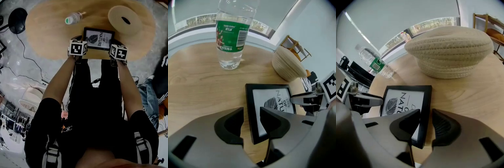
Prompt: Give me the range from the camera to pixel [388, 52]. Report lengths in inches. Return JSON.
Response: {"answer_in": 45.0}

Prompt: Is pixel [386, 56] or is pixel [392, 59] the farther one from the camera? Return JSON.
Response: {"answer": "pixel [386, 56]"}

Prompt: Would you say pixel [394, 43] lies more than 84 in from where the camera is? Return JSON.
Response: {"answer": false}

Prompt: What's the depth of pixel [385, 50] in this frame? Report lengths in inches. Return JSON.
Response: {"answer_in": 42.3}

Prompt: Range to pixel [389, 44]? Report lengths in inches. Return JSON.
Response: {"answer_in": 38.7}

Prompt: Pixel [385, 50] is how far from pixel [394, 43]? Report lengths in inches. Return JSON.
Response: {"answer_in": 13.3}

